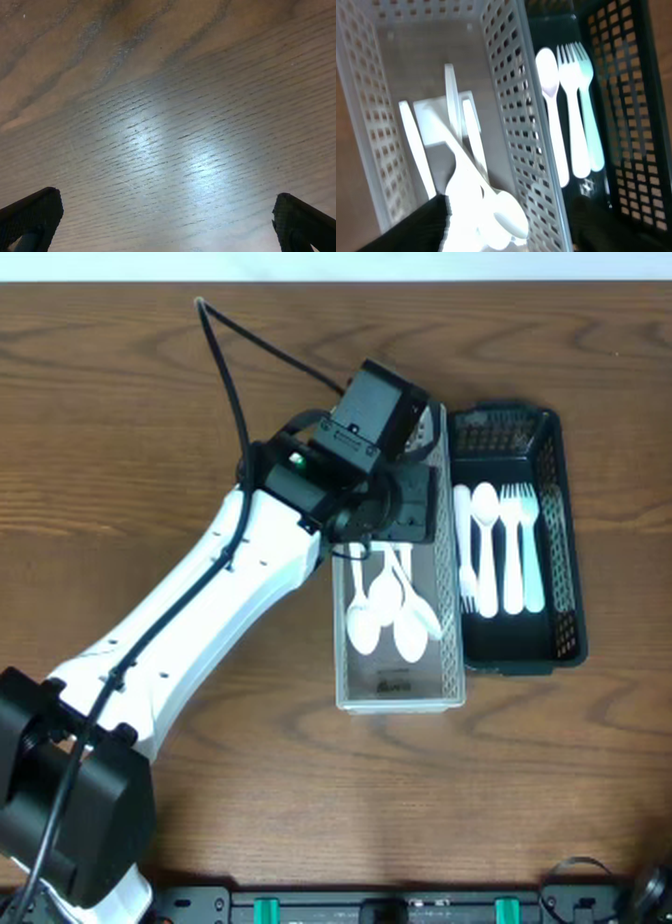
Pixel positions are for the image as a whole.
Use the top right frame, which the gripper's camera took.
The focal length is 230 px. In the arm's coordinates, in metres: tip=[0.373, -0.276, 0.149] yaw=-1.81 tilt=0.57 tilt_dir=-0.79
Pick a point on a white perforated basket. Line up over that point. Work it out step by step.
White perforated basket: at (355, 105)
Where the gripper would land: (460, 160)
Error right in the picture ≈ -0.074 m
Error up in the picture ≈ 0.047 m
Picture right, in the arm's axes = (cos(yaw), sin(yaw)) = (cos(-1.81), sin(-1.81)) = (-0.237, -0.972)
Picture up, in the arm's axes = (-sin(yaw), cos(yaw)) = (0.972, -0.237)
Move = error right × picture right + error up × picture up = -0.074 × (-0.237, -0.972) + 0.047 × (0.972, -0.237) = (0.063, 0.061) m
New position = tip + move = (0.373, -0.276) + (0.063, 0.061) = (0.436, -0.215) m
Distance to move = √(0.063² + 0.061²) = 0.088 m
Lined up before moving (within 0.02 m)? 0.088 ≥ 0.02, so no
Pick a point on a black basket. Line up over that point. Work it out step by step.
Black basket: at (632, 119)
Where the gripper would land: (460, 160)
Error right in the picture ≈ 0.167 m
Error up in the picture ≈ 0.045 m
Picture right, in the arm's axes = (cos(yaw), sin(yaw)) = (cos(-1.81), sin(-1.81)) = (-0.237, -0.972)
Picture up, in the arm's axes = (-sin(yaw), cos(yaw)) = (0.972, -0.237)
Move = error right × picture right + error up × picture up = 0.167 × (-0.237, -0.972) + 0.045 × (0.972, -0.237) = (0.004, -0.173) m
New position = tip + move = (0.373, -0.276) + (0.004, -0.173) = (0.377, -0.449) m
Distance to move = √(0.004² + (-0.173)²) = 0.173 m
Lined up before moving (within 0.02 m)? 0.173 ≥ 0.02, so no
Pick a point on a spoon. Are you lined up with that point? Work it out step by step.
Spoon: at (547, 72)
Where the gripper would land: (460, 160)
Error right in the picture ≈ 0.088 m
Error up in the picture ≈ 0.096 m
Picture right, in the arm's axes = (cos(yaw), sin(yaw)) = (cos(-1.81), sin(-1.81)) = (-0.237, -0.972)
Picture up, in the arm's axes = (-sin(yaw), cos(yaw)) = (0.972, -0.237)
Move = error right × picture right + error up × picture up = 0.088 × (-0.237, -0.972) + 0.096 × (0.972, -0.237) = (0.072, -0.108) m
New position = tip + move = (0.373, -0.276) + (0.072, -0.108) = (0.445, -0.384) m
Distance to move = √(0.072² + (-0.108)²) = 0.130 m
Lined up (within 0.02 m)? 0.130 ≥ 0.02, so no
